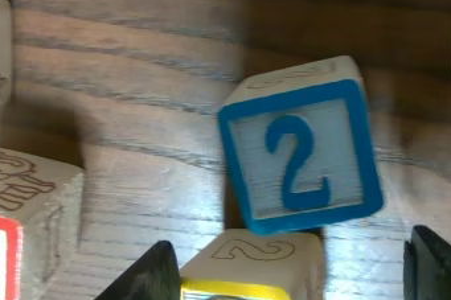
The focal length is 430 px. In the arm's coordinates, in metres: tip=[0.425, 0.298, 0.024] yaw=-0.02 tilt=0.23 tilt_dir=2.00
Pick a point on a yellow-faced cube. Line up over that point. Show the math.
Yellow-faced cube: pixel (251, 296)
Spot straight below the gripper: (281, 268)
Error right in the image ≈ -0.007 m
Error up in the image ≈ -0.006 m
Image right, in the arm's axes = (cos(yaw), sin(yaw)) = (cos(-0.02), sin(-0.02)) = (1.000, -0.020)
Image up, in the arm's axes = (-sin(yaw), cos(yaw)) = (0.020, 1.000)
Move = error right × image right + error up × image up = -0.007 × (1.000, -0.020) + (-0.006) × (0.020, 1.000) = (-0.007, -0.006) m
New position = tip + move = (0.425, 0.298) + (-0.007, -0.006) = (0.418, 0.292) m
Length of the move = √((-0.007)² + (-0.006)²) = 0.009 m
Lined up already (within 0.02 m)? 0.009 < 0.02, so yes
